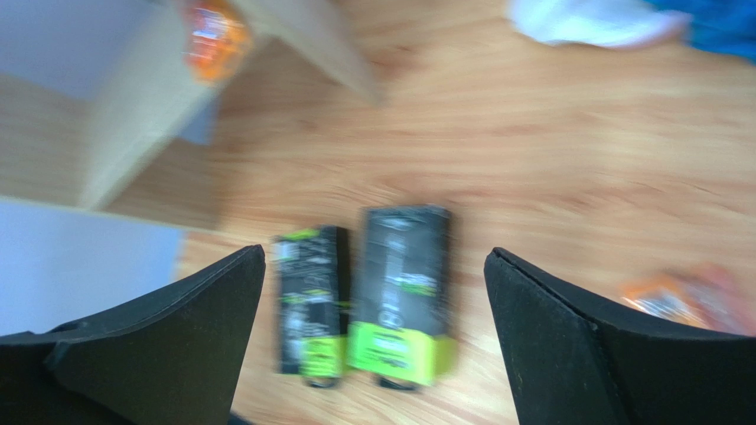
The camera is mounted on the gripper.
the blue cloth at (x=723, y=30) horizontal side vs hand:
right
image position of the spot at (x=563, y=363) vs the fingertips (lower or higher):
lower
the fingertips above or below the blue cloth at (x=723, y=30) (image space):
below
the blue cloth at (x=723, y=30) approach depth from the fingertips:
23.5 centimetres
